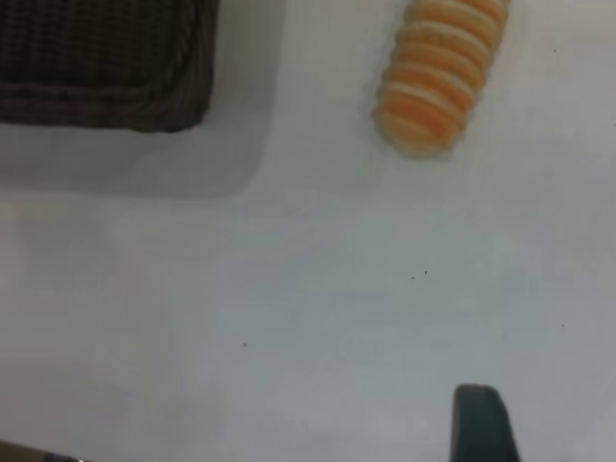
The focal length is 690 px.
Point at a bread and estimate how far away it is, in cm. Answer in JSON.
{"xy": [445, 66], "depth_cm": 42.1}
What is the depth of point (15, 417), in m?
0.43
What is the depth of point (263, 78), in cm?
47.8
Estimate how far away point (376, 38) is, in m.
0.48
